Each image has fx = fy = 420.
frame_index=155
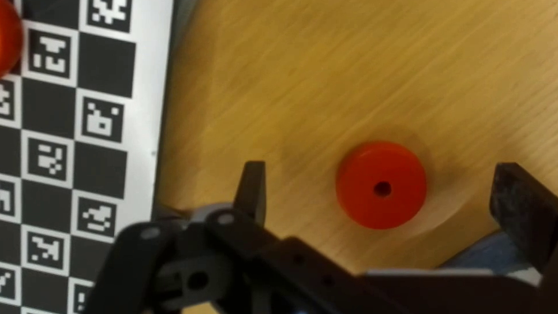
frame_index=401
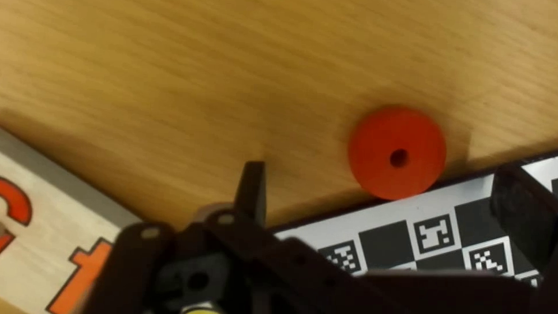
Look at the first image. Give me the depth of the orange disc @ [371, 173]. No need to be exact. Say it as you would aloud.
Seventeen centimetres
